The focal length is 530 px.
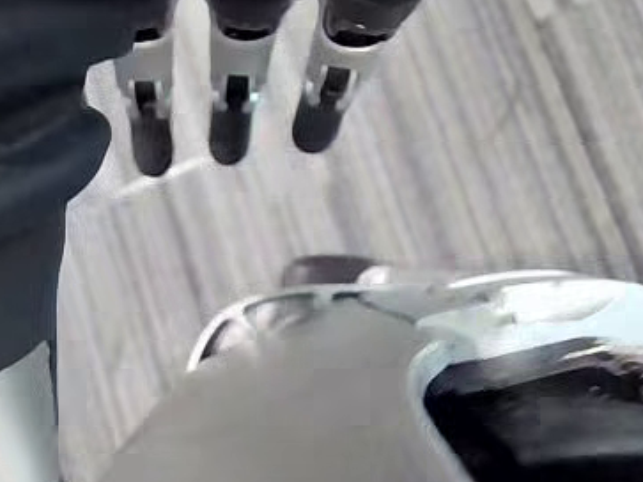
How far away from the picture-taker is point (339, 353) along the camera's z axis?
0.139m

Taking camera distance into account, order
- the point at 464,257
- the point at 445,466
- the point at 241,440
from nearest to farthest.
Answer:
the point at 445,466 < the point at 241,440 < the point at 464,257

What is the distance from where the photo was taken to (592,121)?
0.575 metres

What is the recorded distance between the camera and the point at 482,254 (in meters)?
0.573

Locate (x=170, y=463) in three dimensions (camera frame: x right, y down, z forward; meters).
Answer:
(-0.032, 0.047, 0.109)

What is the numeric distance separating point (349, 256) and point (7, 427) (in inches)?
20.70

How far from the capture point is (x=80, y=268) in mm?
630

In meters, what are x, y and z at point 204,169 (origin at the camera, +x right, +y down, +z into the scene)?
(-0.138, -0.085, 0.621)

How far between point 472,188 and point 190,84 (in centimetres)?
34.5

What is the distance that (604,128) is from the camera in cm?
57.2

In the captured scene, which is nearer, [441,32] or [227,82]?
[227,82]

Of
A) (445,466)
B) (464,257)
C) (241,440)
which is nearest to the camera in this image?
(445,466)

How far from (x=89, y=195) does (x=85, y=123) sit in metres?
0.646

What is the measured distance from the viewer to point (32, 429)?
0.072m

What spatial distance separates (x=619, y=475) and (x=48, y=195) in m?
0.114

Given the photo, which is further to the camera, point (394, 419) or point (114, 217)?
point (114, 217)

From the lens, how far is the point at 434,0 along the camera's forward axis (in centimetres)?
60.3

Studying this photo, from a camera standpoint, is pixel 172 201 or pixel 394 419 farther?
pixel 172 201

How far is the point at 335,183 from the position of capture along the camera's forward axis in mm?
598

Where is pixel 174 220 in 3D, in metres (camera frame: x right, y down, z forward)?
(-0.175, -0.024, 0.620)

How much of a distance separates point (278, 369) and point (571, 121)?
0.538 m

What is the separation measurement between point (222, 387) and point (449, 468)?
5.3cm

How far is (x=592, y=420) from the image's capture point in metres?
0.139
